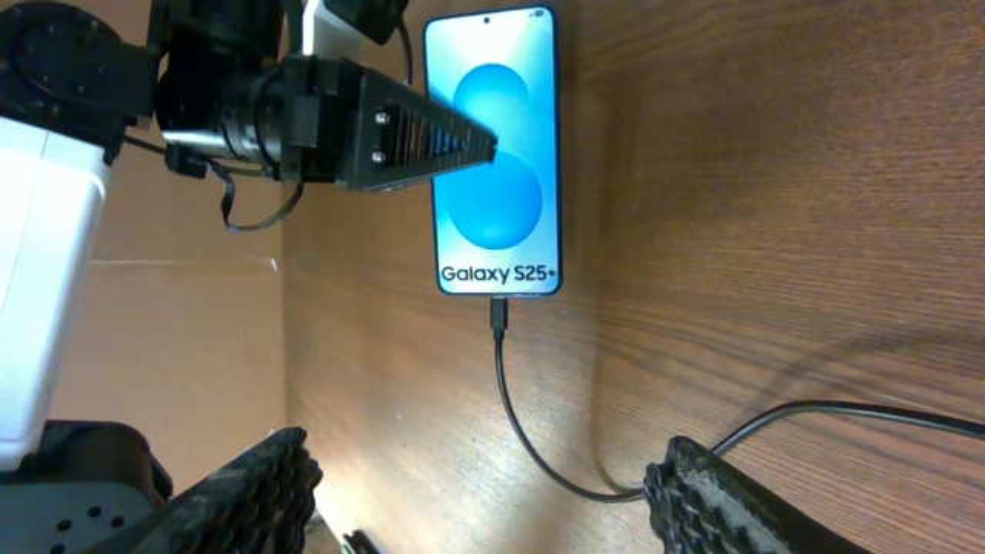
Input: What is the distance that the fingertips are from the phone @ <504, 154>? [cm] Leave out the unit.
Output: 20.0
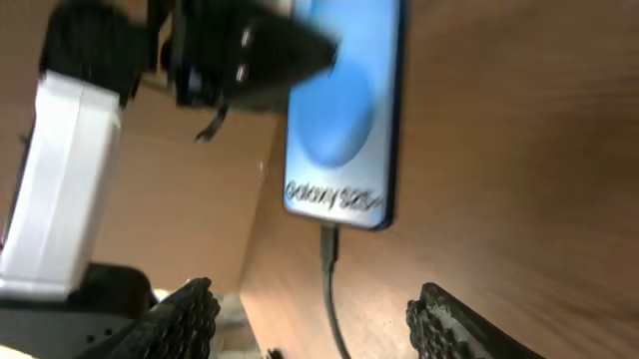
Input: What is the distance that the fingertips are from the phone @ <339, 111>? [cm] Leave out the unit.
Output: 9.5
